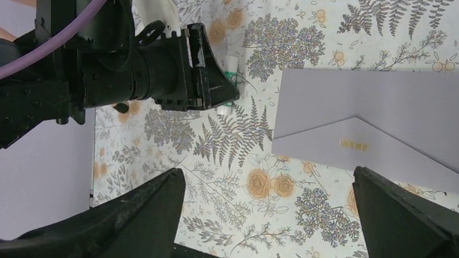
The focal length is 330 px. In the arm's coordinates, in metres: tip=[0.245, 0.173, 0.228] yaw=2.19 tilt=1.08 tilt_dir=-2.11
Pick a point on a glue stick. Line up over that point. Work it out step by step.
Glue stick: pixel (230, 62)
Spot straight below the gripper: (403, 164)
Gap right in the picture ≈ -0.237 m
Gap up in the picture ≈ 0.147 m
Picture right, in the arm's axes = (cos(yaw), sin(yaw)) = (cos(2.19), sin(2.19)) = (-0.580, 0.814)
Picture up, in the arm's axes = (-sin(yaw), cos(yaw)) = (-0.814, -0.580)
Move = gap right × picture right + gap up × picture up = -0.237 × (-0.580, 0.814) + 0.147 × (-0.814, -0.580) = (0.018, -0.278) m
Goal = tip + move = (0.245, 0.173) + (0.018, -0.278) = (0.263, -0.105) m
Length of the move = √(0.018² + (-0.278)²) = 0.279 m
Lined up before the move (within 0.02 m)? 0.279 ≥ 0.02, so no
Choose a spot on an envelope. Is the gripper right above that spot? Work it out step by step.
Envelope: pixel (382, 121)
Spot straight below the gripper: (403, 164)
Gap right in the picture ≈ -0.020 m
Gap up in the picture ≈ 0.045 m
Picture right, in the arm's axes = (cos(yaw), sin(yaw)) = (cos(2.19), sin(2.19)) = (-0.580, 0.814)
Picture up, in the arm's axes = (-sin(yaw), cos(yaw)) = (-0.814, -0.580)
Move = gap right × picture right + gap up × picture up = -0.020 × (-0.580, 0.814) + 0.045 × (-0.814, -0.580) = (-0.025, -0.042) m
Goal = tip + move = (0.245, 0.173) + (-0.025, -0.042) = (0.220, 0.131) m
Length of the move = √((-0.025)² + (-0.042)²) = 0.049 m
Lined up (within 0.02 m)? 0.049 ≥ 0.02, so no
